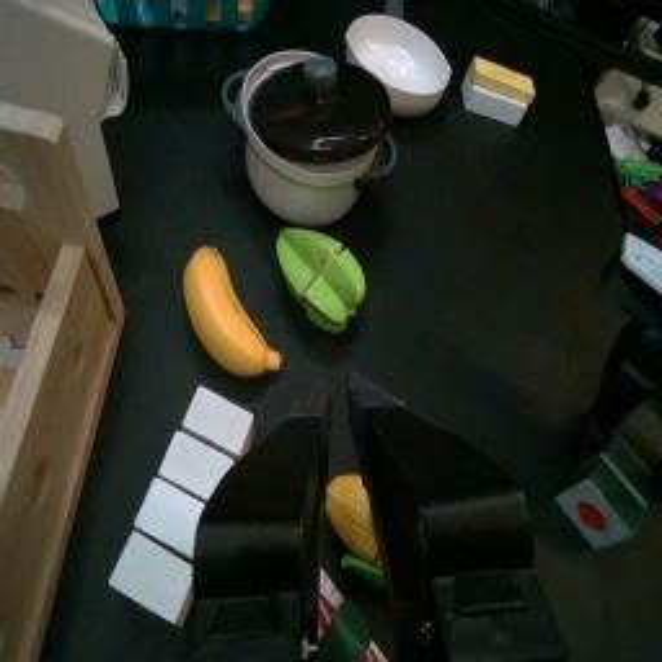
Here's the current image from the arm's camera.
From the look of it, the spot at pixel (521, 277) is 44.0cm from the camera.
Comparing the spot at pixel (409, 210) with the spot at pixel (559, 438), the object at greater depth is the spot at pixel (409, 210).
The estimated depth of the spot at pixel (329, 102) from the camera is 35.6cm.
Comparing the spot at pixel (484, 347) with the spot at pixel (254, 53), the nearer to the camera is the spot at pixel (484, 347).
The z-distance from the camera to the spot at pixel (53, 40) is 27.4cm.
